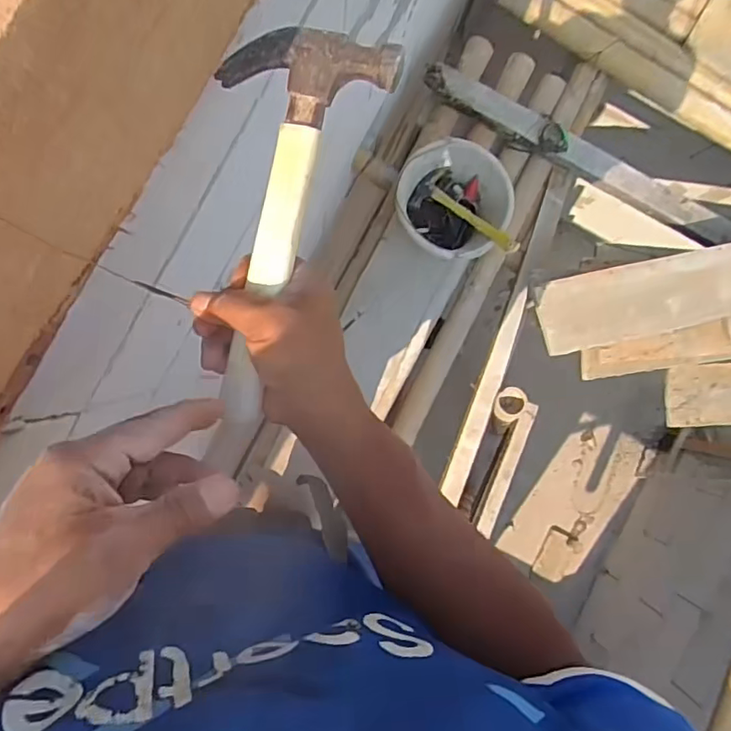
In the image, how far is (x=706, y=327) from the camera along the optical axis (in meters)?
1.308

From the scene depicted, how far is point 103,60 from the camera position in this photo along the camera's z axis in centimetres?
23.3

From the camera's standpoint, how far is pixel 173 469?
0.331 meters

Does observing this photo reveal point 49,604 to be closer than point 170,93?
Yes

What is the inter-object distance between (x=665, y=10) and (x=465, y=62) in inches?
24.61

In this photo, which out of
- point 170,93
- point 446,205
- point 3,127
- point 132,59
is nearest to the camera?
point 3,127

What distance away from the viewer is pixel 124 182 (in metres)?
0.317

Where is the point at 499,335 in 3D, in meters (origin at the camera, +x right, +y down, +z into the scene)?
(0.343, -0.076, 1.474)

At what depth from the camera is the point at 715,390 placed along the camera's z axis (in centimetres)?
154.1

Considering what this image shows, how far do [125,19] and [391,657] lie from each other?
0.301 m

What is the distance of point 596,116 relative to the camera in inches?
99.11

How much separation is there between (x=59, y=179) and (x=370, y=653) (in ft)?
0.845

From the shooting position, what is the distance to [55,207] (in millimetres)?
262

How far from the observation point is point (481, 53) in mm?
1479

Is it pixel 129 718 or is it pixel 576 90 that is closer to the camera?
pixel 129 718

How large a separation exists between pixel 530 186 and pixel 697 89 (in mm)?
586

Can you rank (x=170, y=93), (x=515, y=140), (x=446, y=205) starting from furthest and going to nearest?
(x=515, y=140) → (x=446, y=205) → (x=170, y=93)

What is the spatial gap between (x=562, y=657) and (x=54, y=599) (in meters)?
0.285

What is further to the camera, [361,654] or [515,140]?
[515,140]

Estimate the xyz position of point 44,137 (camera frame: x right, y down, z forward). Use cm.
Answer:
(-12.3, -8.7, 22.1)

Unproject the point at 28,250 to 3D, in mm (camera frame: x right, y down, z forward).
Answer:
(-151, -51, 258)

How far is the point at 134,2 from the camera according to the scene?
0.232 meters

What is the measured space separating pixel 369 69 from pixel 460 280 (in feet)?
3.748
